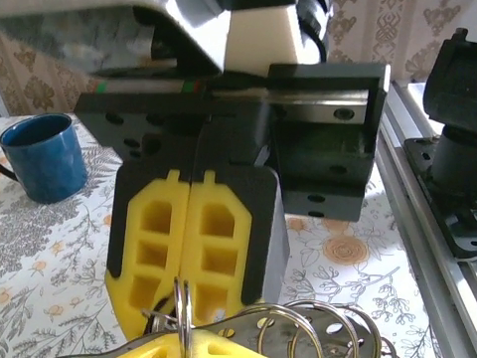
Prompt: To get the blue mug more centred, should the arm rotate the camera a bit left?
Response: Yes

Prompt: Nudging the blue mug so it sits further from the image's vertical centre line means moving it which way, right or left?
Response: Left

